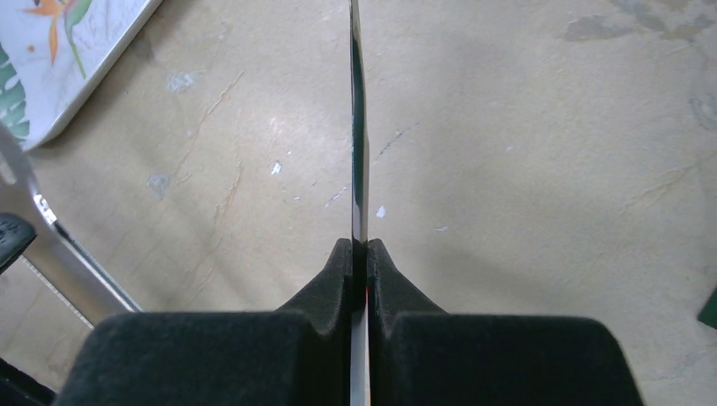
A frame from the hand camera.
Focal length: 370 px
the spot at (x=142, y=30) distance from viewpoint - 0.24 metres
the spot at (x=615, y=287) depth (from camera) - 0.20 metres
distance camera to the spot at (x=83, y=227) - 0.26 metres
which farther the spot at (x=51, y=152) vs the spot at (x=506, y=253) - the spot at (x=51, y=152)
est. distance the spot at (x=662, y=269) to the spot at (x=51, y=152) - 0.40 metres
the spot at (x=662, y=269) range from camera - 0.20 metres
